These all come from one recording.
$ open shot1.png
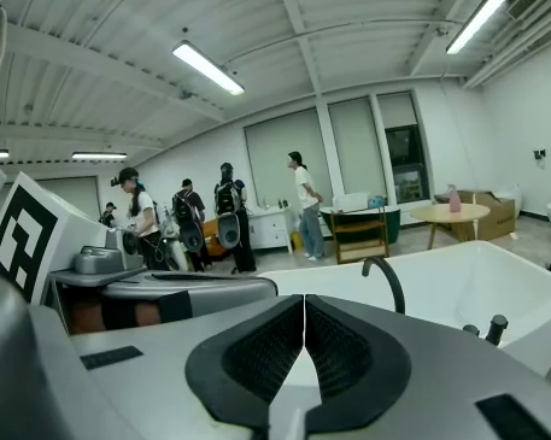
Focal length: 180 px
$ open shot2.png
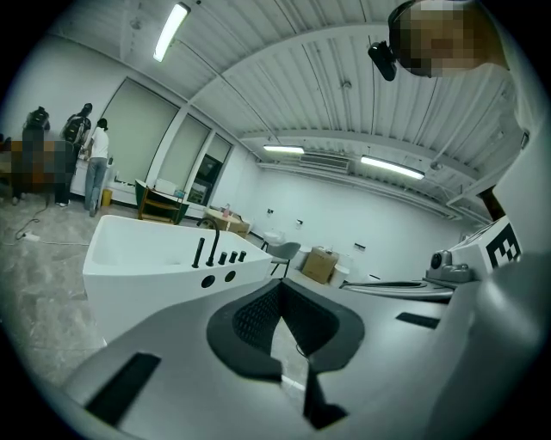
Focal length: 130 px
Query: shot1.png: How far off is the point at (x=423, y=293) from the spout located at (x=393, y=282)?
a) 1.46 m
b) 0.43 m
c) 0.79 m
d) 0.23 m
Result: c
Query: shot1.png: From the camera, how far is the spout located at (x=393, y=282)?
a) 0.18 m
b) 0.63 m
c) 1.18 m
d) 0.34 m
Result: d
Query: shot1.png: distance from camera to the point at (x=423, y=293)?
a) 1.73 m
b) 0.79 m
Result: b
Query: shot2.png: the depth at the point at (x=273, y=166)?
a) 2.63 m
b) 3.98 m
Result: b
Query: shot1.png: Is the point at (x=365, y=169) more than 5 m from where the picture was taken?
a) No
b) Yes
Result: a
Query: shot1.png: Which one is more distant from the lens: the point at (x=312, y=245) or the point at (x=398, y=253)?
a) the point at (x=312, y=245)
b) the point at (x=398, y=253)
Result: a
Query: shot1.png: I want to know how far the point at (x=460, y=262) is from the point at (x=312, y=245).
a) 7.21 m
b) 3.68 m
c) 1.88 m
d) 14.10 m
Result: c
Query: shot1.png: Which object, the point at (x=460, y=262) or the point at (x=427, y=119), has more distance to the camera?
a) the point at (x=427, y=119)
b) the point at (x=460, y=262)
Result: a
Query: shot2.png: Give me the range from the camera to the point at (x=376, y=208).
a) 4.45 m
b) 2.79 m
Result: b
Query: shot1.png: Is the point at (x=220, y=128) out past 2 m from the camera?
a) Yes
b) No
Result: a
